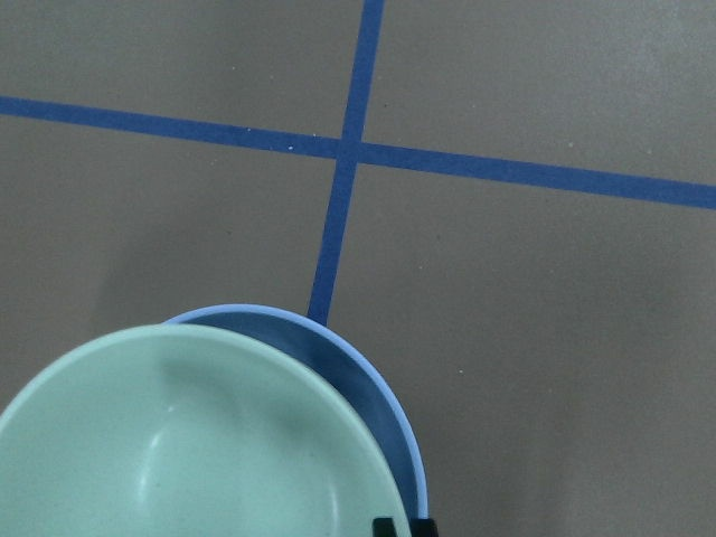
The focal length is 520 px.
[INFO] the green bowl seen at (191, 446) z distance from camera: 19.9 centimeters
